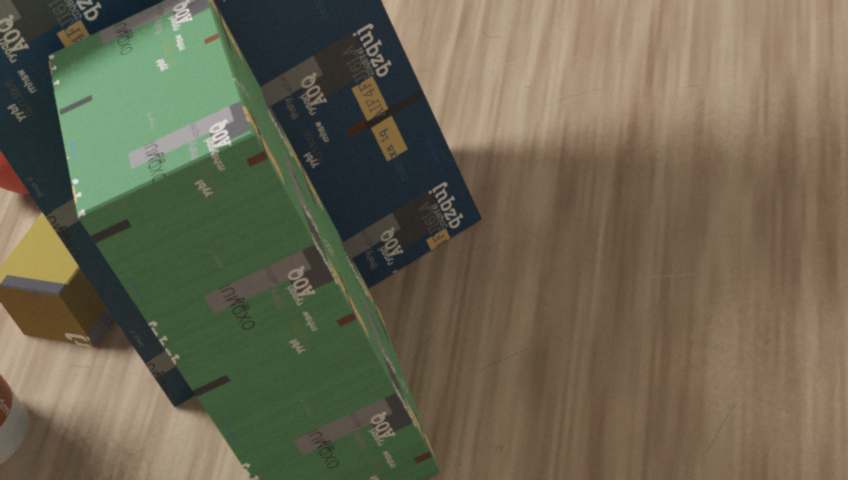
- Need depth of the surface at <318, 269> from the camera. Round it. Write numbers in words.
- sixty-three centimetres
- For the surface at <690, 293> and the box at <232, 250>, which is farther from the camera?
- the surface at <690, 293>
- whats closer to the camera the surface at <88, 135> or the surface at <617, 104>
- the surface at <88, 135>
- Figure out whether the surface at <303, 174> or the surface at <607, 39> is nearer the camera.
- the surface at <303, 174>
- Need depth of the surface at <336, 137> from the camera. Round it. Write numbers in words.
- seventy-four centimetres
